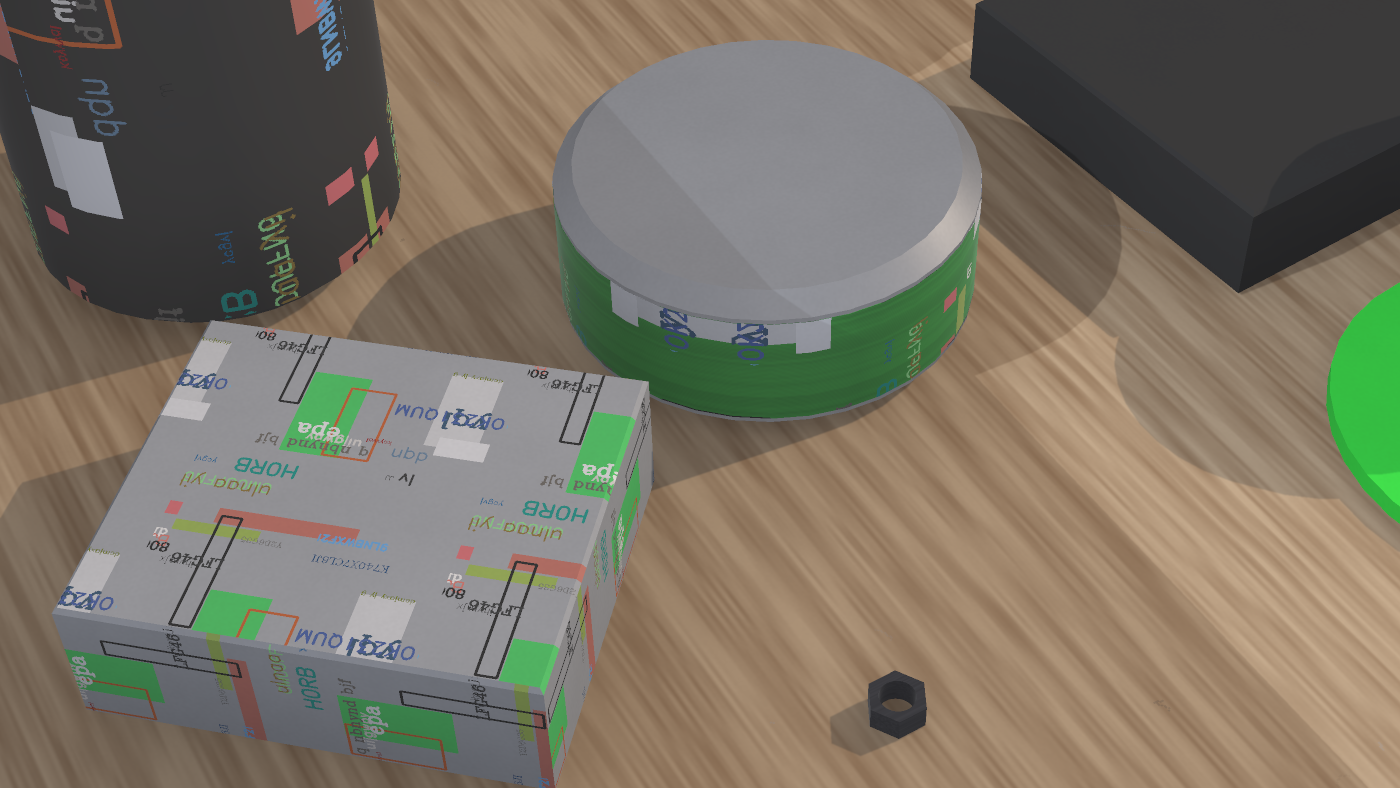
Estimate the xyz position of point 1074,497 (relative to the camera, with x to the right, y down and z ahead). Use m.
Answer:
(0.071, 0.020, 0.422)

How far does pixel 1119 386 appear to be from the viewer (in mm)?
442

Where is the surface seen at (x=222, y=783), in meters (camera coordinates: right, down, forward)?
(-0.081, 0.066, 0.381)

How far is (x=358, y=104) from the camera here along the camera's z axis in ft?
1.461

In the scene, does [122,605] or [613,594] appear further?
[613,594]

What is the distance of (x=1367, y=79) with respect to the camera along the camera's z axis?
473 millimetres

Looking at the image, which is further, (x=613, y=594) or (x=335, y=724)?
(x=613, y=594)

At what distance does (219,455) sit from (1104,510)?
163 millimetres

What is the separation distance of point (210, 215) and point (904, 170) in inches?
5.33

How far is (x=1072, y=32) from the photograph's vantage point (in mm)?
488

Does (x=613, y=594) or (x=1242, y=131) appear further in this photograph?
(x=1242, y=131)

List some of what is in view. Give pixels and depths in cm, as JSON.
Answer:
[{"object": "nut", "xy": [897, 690], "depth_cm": 38.8}, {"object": "can", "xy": [767, 229], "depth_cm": 42.5}]

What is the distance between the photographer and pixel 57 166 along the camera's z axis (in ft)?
1.414

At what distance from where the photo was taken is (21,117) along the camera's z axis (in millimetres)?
427

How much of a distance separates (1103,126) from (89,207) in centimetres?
21.0

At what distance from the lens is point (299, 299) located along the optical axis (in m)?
0.466

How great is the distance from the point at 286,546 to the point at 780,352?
100mm

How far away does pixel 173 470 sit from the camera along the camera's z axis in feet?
1.292
